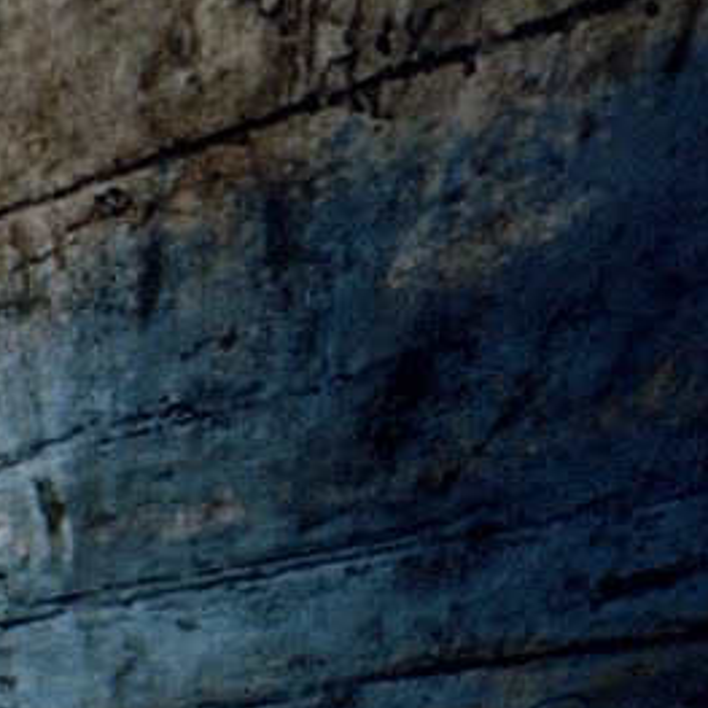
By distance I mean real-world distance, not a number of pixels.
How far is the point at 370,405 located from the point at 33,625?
692mm

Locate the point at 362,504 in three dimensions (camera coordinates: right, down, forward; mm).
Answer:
(19, 161, 1034)

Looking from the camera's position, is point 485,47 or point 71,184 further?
point 71,184

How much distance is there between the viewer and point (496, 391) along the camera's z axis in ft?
2.83

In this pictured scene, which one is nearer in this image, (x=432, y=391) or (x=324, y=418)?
(x=432, y=391)

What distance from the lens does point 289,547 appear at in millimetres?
1120

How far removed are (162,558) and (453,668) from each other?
40cm

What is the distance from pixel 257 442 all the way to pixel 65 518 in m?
0.30

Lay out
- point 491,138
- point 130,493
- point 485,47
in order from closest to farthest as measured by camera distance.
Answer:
point 485,47, point 491,138, point 130,493

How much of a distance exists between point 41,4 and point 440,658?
3.00 feet

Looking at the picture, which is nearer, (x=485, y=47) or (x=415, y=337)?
(x=485, y=47)

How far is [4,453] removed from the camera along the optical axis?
1116 millimetres

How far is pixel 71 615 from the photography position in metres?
1.33

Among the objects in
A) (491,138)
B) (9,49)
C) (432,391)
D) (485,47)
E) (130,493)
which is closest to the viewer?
(485,47)

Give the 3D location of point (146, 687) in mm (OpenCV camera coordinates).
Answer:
(-271, 457, 1431)

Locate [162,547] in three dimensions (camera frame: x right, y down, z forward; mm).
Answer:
(-214, 220, 1177)

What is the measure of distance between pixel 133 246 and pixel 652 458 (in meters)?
0.55

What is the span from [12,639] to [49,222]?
2.52ft

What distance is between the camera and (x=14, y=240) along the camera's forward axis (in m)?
0.88

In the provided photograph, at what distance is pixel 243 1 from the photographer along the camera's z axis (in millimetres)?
649

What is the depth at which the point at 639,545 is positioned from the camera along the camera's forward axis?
0.97 m

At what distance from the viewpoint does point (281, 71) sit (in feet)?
2.24

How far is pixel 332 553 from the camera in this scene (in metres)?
1.11
